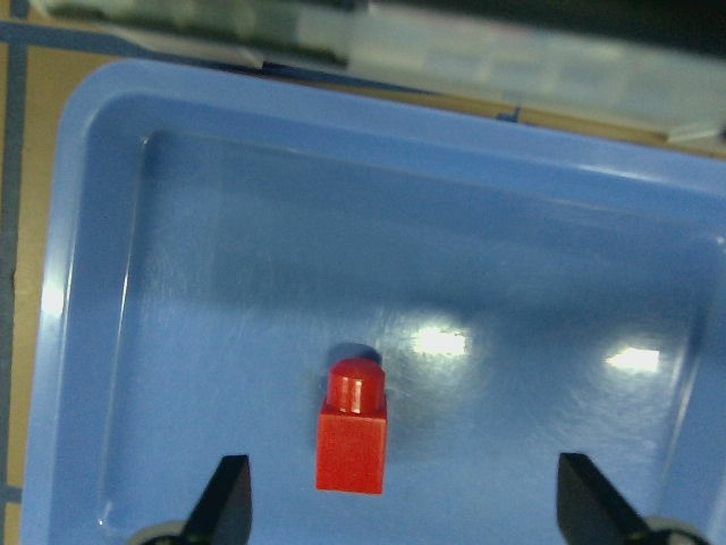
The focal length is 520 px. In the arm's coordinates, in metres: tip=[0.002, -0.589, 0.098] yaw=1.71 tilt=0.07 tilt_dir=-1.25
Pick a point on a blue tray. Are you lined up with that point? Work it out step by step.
Blue tray: pixel (227, 283)
Going straight down, the gripper lands at: (405, 366)
Gap right in the image ≈ -0.087 m
Gap up in the image ≈ 0.042 m
Image right, in the arm's axes = (cos(yaw), sin(yaw)) = (cos(1.71), sin(1.71)) = (-0.139, 0.990)
Image up, in the arm's axes = (-sin(yaw), cos(yaw)) = (-0.990, -0.139)
Move = gap right × image right + gap up × image up = -0.087 × (-0.139, 0.990) + 0.042 × (-0.990, -0.139) = (-0.029, -0.092) m
Goal = tip + move = (0.002, -0.589) + (-0.029, -0.092) = (-0.027, -0.681) m
Length of the move = √((-0.029)² + (-0.092)²) = 0.096 m
Lined up (within 0.02 m)? 0.096 ≥ 0.02, so no
